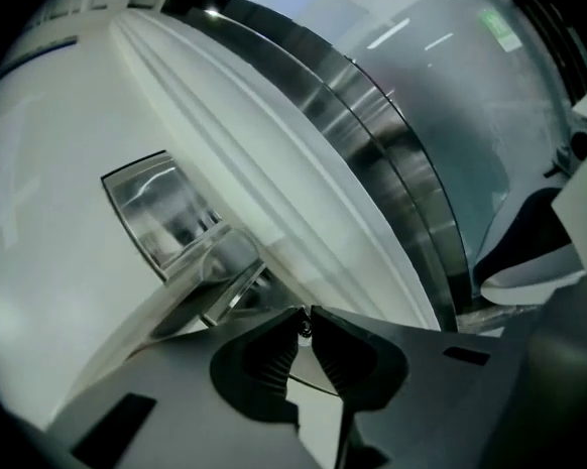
Which has the larger distance to the camera, pixel (246, 199) or pixel (337, 227)?
I think pixel (337, 227).
Which has the larger distance to the camera, pixel (275, 216) or pixel (442, 248)?
I think pixel (442, 248).
Which has the larger distance to the camera, pixel (299, 373) or pixel (356, 274)?
I think pixel (356, 274).
Range to pixel (318, 277)? Measure in metres. Round it.
That's 0.14 m.
what's the real distance pixel (246, 199) to pixel (275, 216)
Measure in metres. Round it.
The distance is about 0.03 m.
